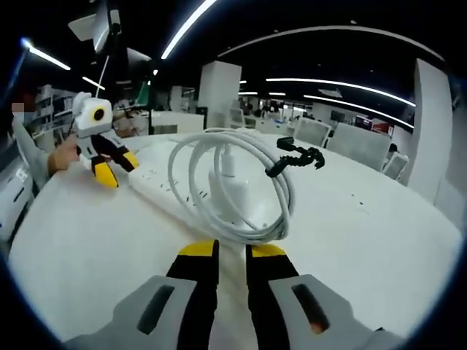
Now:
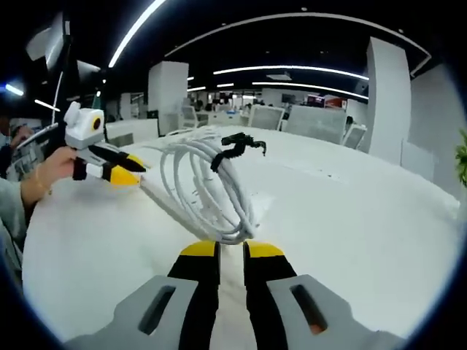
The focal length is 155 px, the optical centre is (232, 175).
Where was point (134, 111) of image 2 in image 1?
[184, 104]
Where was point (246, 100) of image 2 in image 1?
[296, 112]
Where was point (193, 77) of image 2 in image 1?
[245, 81]
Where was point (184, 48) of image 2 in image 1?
[238, 50]
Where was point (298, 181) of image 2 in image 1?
[323, 203]
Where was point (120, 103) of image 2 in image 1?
[170, 94]
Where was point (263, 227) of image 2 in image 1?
hidden
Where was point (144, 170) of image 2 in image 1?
moved
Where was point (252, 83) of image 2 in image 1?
[303, 95]
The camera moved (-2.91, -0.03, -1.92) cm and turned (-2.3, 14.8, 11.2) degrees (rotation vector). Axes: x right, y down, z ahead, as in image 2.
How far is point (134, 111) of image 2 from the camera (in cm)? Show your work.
Match in image 1: (184, 104)
Lens distortion: too large to triangulate
Depth ≈ 414.9 cm
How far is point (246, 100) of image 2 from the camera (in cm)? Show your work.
Match in image 1: (296, 112)
Lens distortion: too large to triangulate
Depth ≈ 468.6 cm
